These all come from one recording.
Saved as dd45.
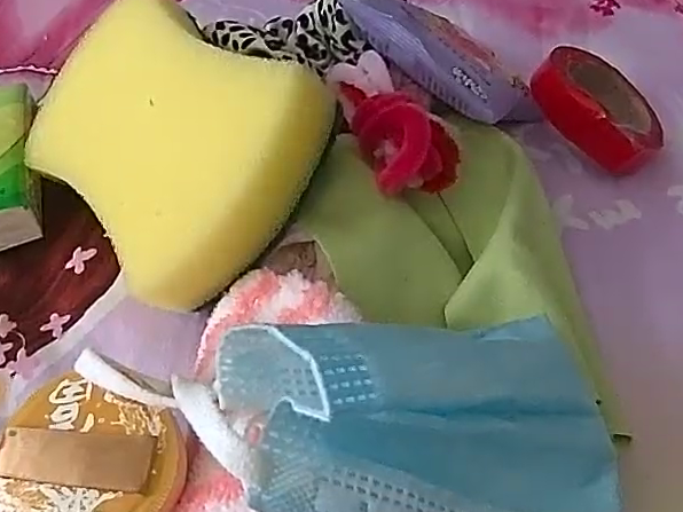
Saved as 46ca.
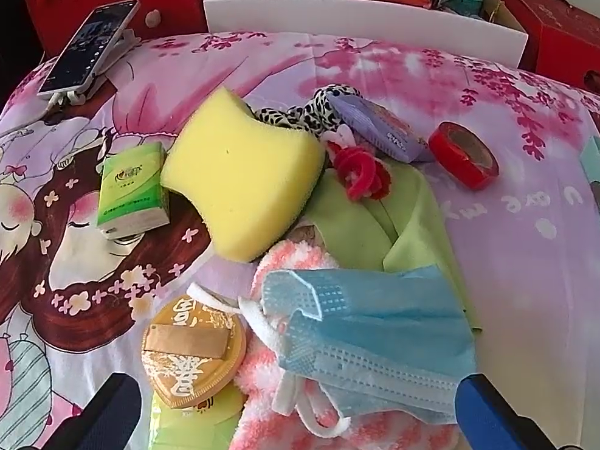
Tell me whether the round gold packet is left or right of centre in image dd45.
Left
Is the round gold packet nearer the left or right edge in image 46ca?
Left
